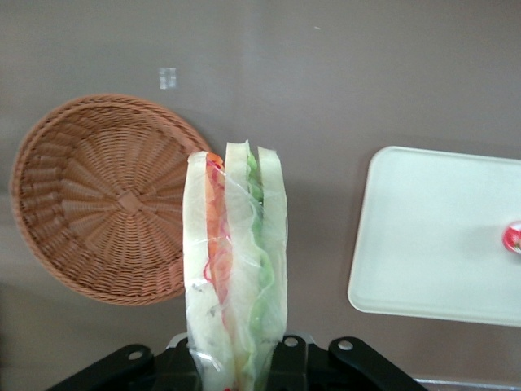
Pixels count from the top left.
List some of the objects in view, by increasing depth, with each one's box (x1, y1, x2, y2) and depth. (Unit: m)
1. brown wicker basket: [11, 94, 210, 305]; 0.461 m
2. white tray: [348, 147, 521, 327]; 0.485 m

